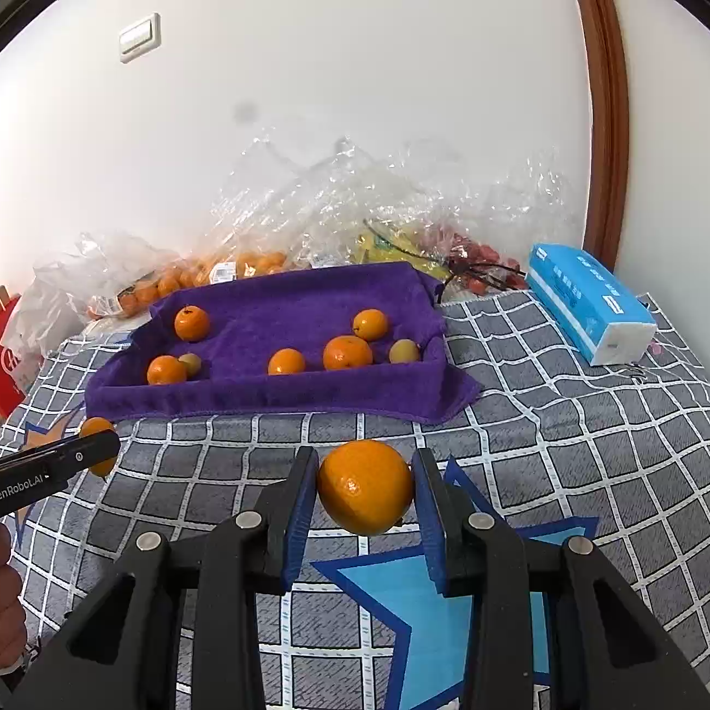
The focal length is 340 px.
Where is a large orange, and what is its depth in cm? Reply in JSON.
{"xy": [365, 481], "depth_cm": 10.3}
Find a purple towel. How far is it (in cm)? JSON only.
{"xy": [299, 309], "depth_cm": 40.0}
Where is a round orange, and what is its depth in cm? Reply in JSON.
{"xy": [193, 321], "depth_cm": 35.2}
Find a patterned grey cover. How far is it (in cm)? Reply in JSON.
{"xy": [645, 449], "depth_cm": 19.2}
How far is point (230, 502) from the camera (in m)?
0.209
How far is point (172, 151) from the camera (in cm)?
41.0
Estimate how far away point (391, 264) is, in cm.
40.3
